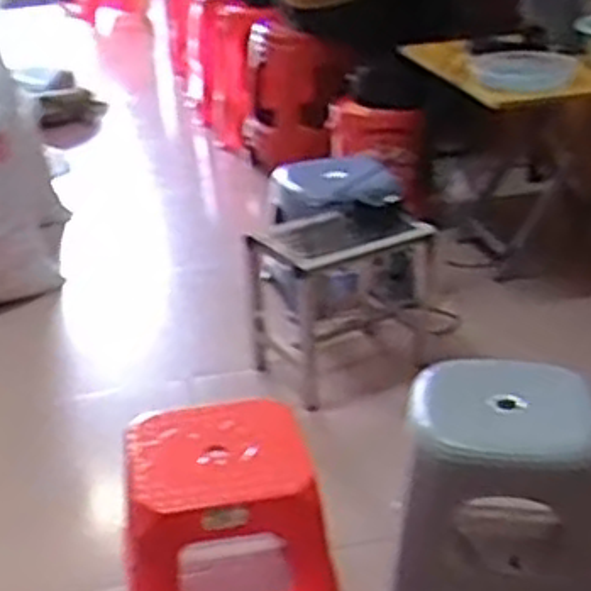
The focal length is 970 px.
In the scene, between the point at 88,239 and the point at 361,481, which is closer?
the point at 361,481

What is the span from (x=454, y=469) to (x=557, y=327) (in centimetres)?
97.6

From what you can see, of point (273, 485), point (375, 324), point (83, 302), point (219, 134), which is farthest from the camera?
point (219, 134)

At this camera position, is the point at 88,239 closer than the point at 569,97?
No

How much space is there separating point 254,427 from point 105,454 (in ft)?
2.38

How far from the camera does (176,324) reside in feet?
6.77

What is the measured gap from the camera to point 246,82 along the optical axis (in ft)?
8.37

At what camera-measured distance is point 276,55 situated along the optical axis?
2.48 m

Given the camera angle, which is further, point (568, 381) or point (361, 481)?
point (361, 481)

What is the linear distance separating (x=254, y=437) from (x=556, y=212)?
0.99 m

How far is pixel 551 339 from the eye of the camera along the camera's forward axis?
6.889ft

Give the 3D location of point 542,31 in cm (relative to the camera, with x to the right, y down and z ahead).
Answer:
(47.7, -51.0, 192.7)

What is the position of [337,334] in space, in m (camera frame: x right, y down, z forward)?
(0.081, 0.076, 1.882)

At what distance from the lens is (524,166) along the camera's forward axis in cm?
229.6

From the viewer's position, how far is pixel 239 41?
2.52 m

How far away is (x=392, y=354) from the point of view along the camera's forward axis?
1920 millimetres

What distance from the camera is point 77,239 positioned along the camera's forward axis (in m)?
2.50

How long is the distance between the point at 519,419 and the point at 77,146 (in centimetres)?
177.8

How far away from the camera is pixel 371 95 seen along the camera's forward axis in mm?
2226

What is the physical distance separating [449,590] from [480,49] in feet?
3.73

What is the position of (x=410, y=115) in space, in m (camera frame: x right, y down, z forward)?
(0.256, -0.400, 2.206)

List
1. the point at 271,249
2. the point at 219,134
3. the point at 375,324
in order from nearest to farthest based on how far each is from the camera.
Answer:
the point at 271,249
the point at 375,324
the point at 219,134

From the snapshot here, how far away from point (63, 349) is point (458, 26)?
1.24m
